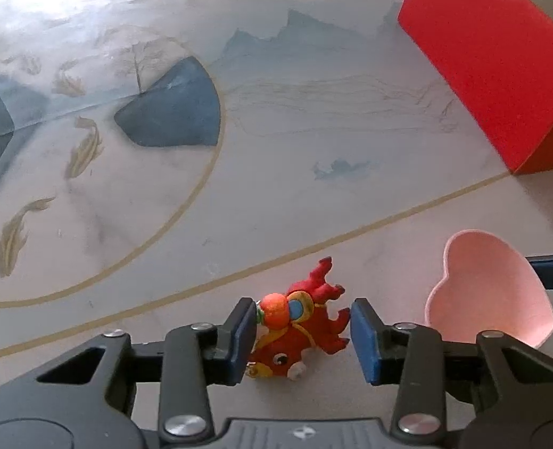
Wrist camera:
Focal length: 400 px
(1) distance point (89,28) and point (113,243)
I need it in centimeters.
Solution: My estimate is 21.3 cm.
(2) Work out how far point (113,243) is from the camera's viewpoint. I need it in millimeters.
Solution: It's 189 mm away.
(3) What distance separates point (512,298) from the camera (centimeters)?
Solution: I'd estimate 17.3 cm.
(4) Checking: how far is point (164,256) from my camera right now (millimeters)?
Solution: Approximately 190 mm.
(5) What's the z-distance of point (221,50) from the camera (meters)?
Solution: About 0.282 m.
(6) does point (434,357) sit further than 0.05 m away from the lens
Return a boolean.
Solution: True
